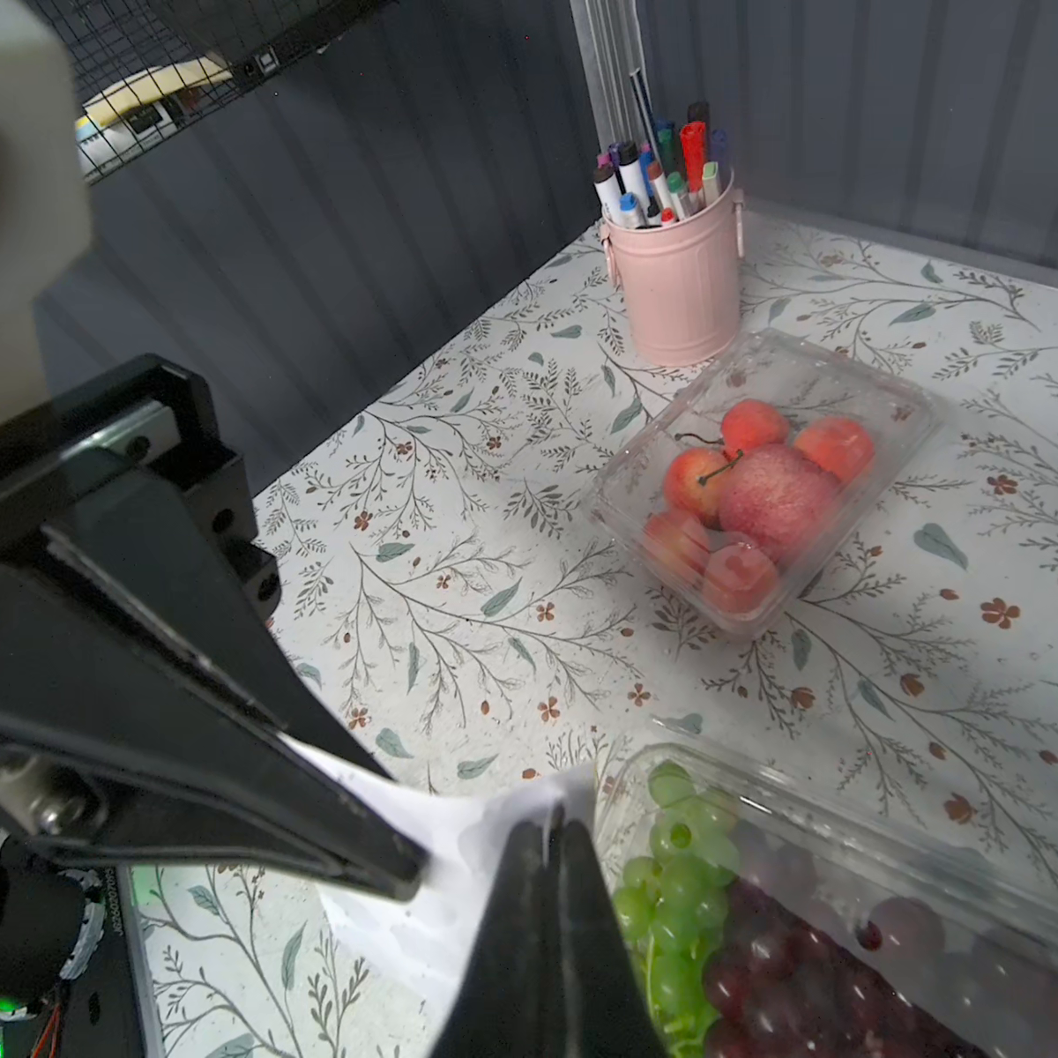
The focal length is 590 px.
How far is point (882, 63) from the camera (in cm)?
46.6
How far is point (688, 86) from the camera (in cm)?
62.1
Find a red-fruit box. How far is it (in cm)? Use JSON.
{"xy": [738, 490], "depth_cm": 34.0}
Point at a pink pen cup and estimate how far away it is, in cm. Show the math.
Location: (674, 266)
Endpoints: (672, 226), (708, 358)
Span in the image = sqrt((708 - 672)^2 + (358 - 226)^2) = 137 px
Physical span ≈ 10.5 cm
Distance = focal length * physical span / span in the image = 590 * 10.5 / 137 = 45.2 cm
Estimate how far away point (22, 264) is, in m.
0.068
